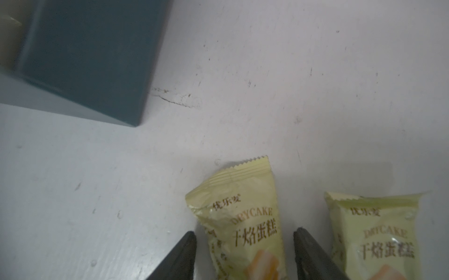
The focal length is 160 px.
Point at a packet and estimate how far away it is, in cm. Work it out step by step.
Location: (233, 203)
Edge pixels: (207, 235), (279, 217)
Apparent size = √((279 − 207)² + (235 − 217)²) = 74 px
Real size ≈ 3.9 cm
Distance from the camera = focal length × real size / apparent size = 160 × 3.9 / 74 = 8.4 cm
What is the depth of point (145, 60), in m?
0.103
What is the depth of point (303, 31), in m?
0.128
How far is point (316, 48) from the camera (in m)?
0.125
